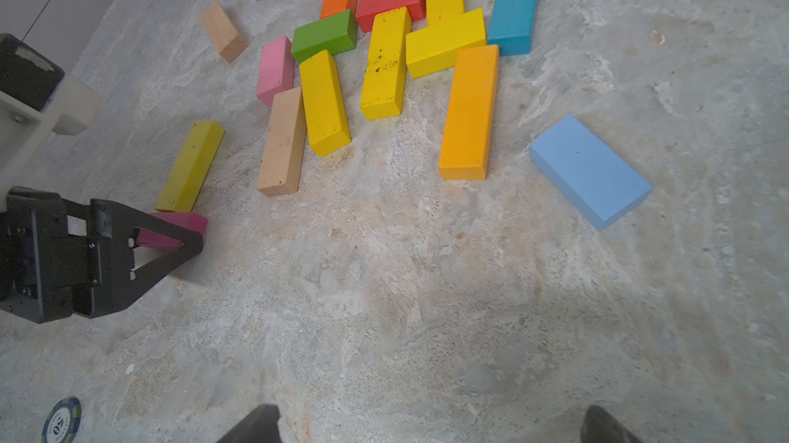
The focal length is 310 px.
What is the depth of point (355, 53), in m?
0.28
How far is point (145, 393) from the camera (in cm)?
24.0
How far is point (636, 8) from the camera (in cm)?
20.5
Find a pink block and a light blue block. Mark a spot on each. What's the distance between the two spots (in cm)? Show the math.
Pink block: pixel (276, 59), depth ≈ 29.9 cm
Light blue block: pixel (594, 177), depth ≈ 16.6 cm
Gap in the image plane ≈ 27.0 cm
Depth gap = 29.9 - 16.6 = 13.3 cm
Distance = √(gap in the image plane² + depth gap²) = √(27.0² + 13.3²) = 30.1 cm
